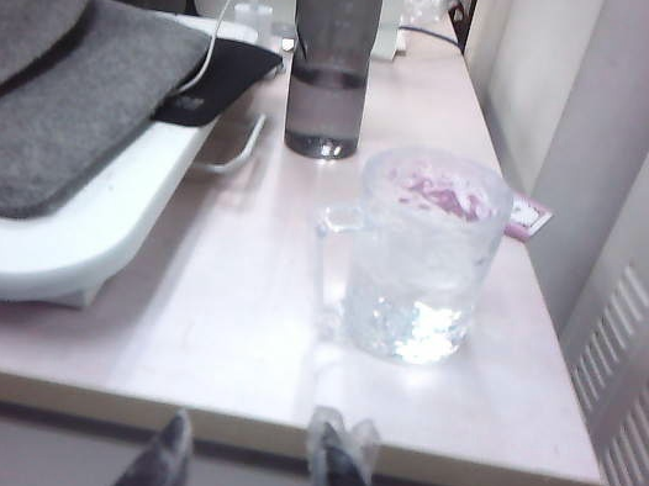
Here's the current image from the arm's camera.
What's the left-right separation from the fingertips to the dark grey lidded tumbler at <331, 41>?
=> right by 0.028 m
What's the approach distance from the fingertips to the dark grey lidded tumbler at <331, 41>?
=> 0.410 m
